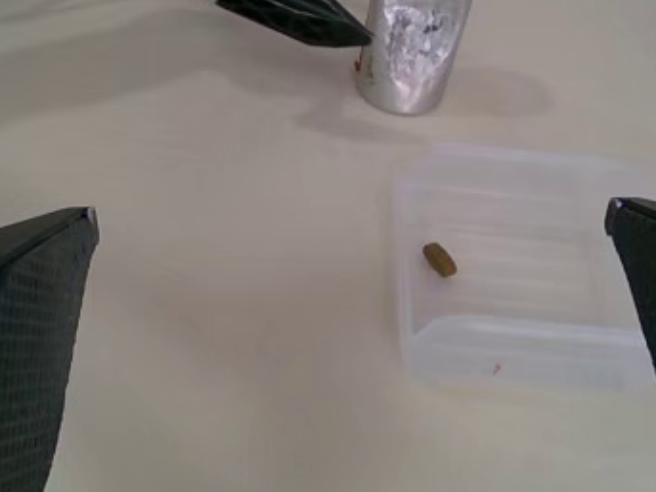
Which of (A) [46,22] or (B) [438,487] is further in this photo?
(A) [46,22]

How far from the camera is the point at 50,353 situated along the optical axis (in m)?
0.086

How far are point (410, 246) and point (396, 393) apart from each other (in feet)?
0.268

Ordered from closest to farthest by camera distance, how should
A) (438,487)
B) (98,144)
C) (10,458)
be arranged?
1. (10,458)
2. (438,487)
3. (98,144)

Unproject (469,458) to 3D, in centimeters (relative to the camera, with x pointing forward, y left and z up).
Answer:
(30.0, -5.3, -7.9)

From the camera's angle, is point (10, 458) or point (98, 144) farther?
point (98, 144)

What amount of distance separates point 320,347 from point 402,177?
0.394ft

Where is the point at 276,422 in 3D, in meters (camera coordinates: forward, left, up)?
(0.301, 0.020, -0.067)

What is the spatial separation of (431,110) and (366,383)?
0.646 ft

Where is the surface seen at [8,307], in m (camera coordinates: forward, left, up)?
(0.074, 0.031, -0.006)

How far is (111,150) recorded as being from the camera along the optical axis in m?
0.393

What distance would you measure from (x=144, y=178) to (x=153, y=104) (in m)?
0.061

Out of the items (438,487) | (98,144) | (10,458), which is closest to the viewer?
(10,458)

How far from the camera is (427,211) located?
1.273 feet

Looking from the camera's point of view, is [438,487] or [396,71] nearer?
[438,487]

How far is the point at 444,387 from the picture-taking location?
319 mm

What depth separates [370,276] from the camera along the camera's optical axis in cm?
35.5

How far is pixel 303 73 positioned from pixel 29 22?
0.177m

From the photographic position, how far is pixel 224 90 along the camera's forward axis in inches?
17.22

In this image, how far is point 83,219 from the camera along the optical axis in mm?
100

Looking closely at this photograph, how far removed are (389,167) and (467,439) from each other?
0.521 ft

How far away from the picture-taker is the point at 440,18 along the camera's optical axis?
39.9 centimetres

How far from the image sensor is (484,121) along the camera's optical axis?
45.0 centimetres
